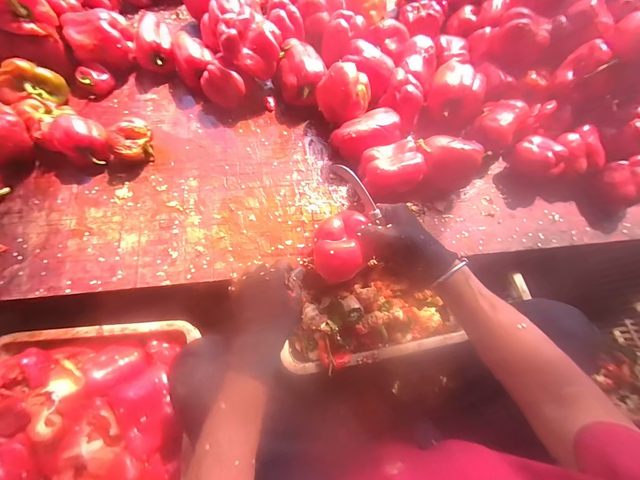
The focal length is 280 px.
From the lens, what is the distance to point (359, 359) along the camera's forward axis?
472 millimetres

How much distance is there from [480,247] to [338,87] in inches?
14.66

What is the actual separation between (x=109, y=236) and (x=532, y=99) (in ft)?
2.705

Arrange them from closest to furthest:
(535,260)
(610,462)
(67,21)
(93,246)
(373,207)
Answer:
1. (610,462)
2. (373,207)
3. (93,246)
4. (67,21)
5. (535,260)

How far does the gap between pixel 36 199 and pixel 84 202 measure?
0.084 m

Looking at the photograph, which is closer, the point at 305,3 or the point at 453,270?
the point at 453,270

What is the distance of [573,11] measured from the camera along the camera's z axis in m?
0.496

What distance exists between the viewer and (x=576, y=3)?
1.620ft

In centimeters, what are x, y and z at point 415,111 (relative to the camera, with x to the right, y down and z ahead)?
(17.3, -23.4, 51.0)

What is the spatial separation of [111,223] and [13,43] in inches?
14.58

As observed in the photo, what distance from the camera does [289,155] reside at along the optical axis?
1.762 ft

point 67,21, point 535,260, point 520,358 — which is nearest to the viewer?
point 520,358

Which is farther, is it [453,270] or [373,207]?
[373,207]

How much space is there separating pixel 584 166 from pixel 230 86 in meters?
0.653

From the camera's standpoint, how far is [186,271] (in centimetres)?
46.4

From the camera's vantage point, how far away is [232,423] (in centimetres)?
27.1

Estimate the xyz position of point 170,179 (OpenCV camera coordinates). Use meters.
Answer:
(-0.277, -0.112, 0.517)

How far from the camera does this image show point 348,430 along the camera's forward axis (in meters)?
0.401

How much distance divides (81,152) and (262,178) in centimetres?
31.1

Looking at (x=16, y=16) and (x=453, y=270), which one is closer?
(x=453, y=270)

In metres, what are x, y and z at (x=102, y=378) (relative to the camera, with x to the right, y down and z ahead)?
(-0.351, 0.224, 0.451)

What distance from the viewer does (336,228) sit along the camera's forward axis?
0.405 metres

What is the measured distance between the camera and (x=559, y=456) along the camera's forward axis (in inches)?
10.58
